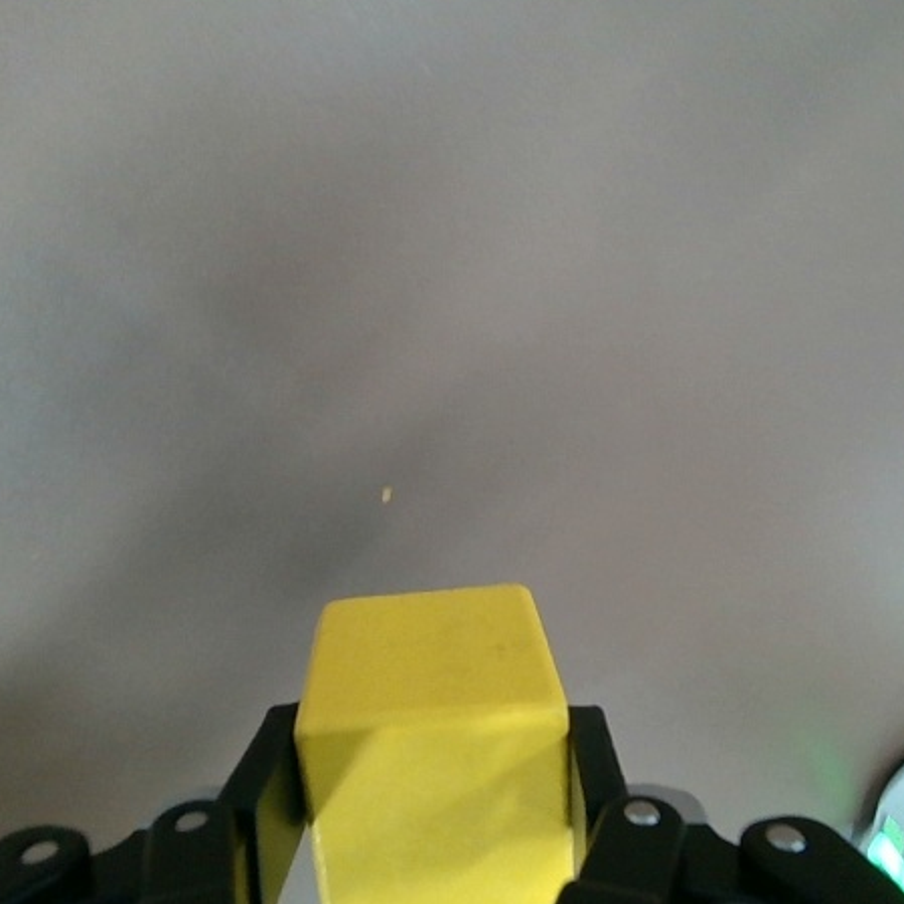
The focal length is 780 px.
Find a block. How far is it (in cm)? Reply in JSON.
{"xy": [431, 725], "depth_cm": 14.1}
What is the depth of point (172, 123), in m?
0.30
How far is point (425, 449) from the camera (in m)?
0.39
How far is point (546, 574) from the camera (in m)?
0.44
